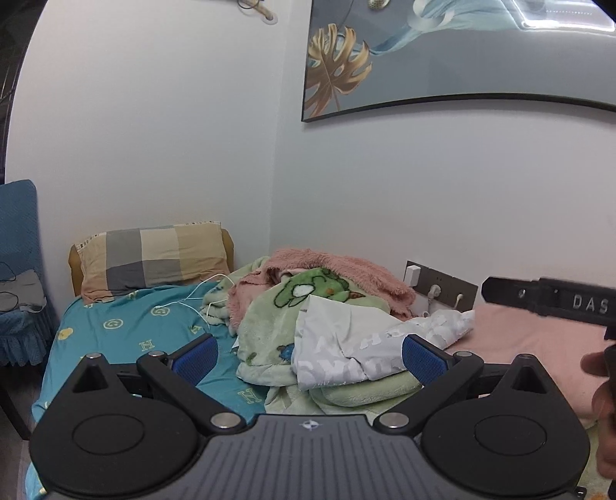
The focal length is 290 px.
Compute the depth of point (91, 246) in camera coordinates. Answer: 1.020 meters
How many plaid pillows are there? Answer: There is one plaid pillow.
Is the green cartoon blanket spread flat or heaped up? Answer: It is heaped up in a pile.
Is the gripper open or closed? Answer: The gripper is open.
